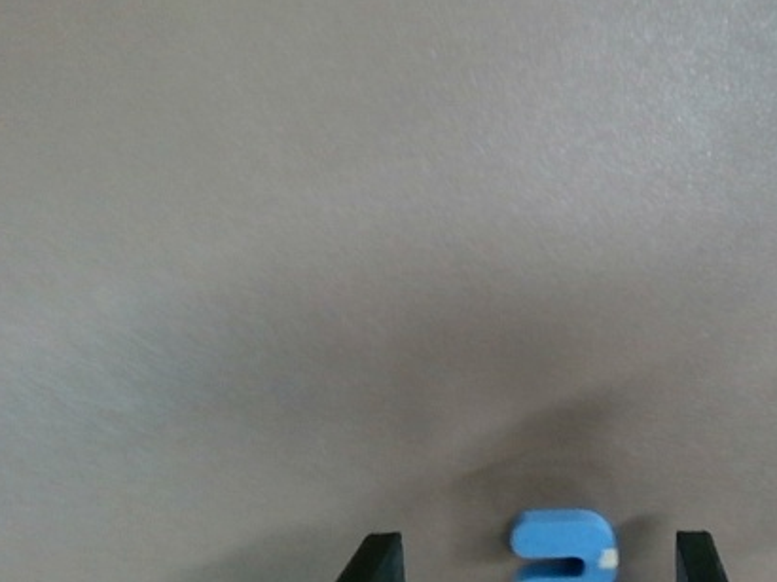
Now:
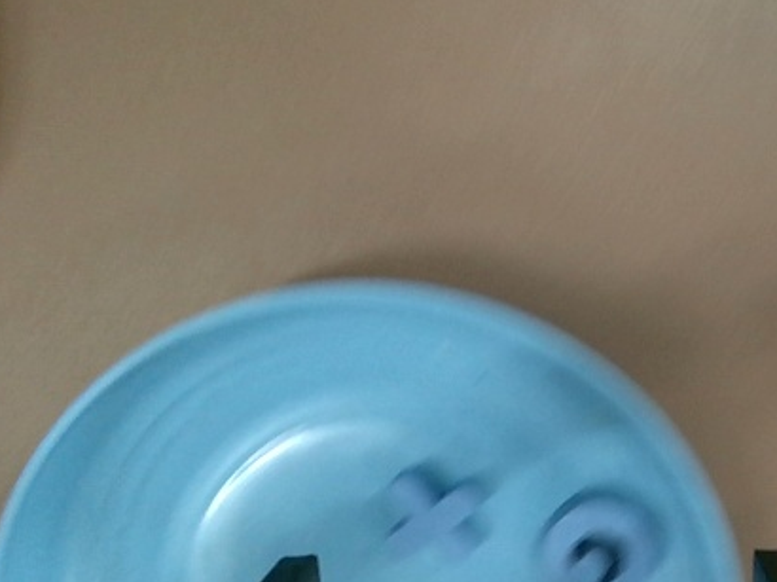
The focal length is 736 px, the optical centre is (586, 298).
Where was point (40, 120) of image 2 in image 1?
out of view
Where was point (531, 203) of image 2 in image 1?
out of view
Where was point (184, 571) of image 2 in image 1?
out of view
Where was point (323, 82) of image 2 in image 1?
out of view
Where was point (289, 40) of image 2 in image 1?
out of view
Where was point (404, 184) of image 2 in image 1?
out of view
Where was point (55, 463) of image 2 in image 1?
out of view
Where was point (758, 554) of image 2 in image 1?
on the gripper
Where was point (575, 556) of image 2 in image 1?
out of view
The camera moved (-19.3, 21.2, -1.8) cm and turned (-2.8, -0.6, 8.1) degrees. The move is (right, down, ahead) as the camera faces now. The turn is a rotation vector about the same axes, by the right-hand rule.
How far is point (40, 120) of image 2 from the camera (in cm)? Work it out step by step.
In image 1: out of view, so can't triangulate
Estimated depth ~ 19.7 cm
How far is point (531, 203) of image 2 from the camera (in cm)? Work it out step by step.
In image 1: out of view, so can't triangulate
Estimated depth ~ 20.5 cm
